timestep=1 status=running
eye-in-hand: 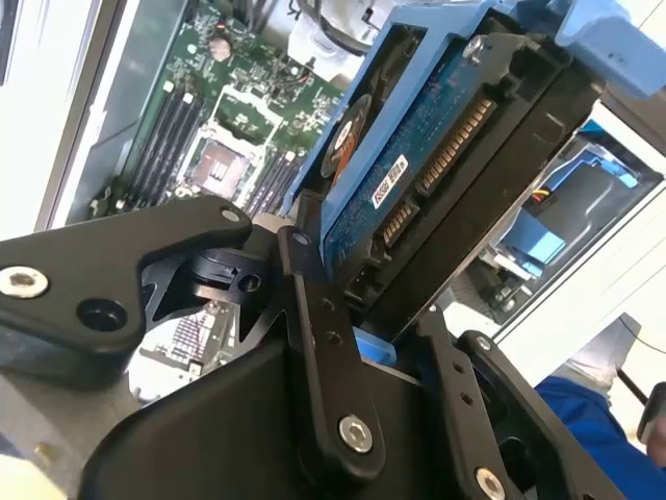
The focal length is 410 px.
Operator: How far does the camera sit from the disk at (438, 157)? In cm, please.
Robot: 9.8
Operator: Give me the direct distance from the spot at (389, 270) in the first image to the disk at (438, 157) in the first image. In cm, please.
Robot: 3.0
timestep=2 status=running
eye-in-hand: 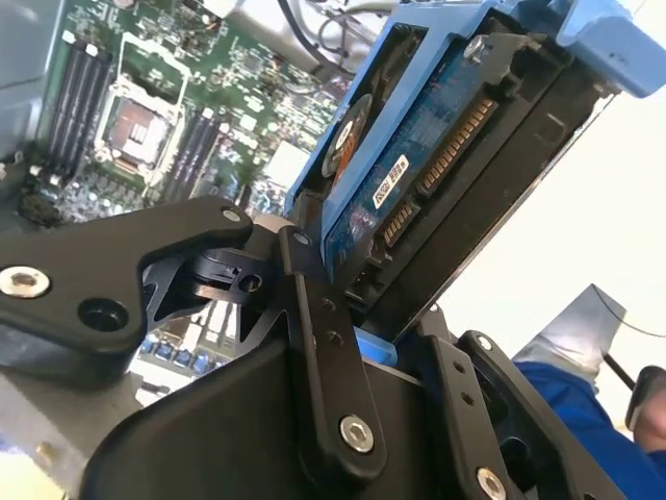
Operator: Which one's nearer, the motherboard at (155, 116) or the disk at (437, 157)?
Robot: disk
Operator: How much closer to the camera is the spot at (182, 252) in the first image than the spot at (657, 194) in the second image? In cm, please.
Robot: 43.0
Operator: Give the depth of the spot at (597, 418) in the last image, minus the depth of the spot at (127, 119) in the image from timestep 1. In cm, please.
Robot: 58.3
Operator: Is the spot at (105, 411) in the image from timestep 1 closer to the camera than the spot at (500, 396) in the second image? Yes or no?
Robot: Yes.
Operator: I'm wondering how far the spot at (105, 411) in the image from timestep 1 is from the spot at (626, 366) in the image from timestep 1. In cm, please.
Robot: 141.8
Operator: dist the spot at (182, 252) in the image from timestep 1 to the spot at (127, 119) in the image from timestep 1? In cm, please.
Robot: 36.6
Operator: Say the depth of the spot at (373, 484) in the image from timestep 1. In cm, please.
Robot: 6.7
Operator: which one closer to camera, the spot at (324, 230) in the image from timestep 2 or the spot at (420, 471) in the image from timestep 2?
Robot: spot at (420, 471) in the image from timestep 2
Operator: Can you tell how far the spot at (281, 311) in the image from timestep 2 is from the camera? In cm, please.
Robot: 9.4
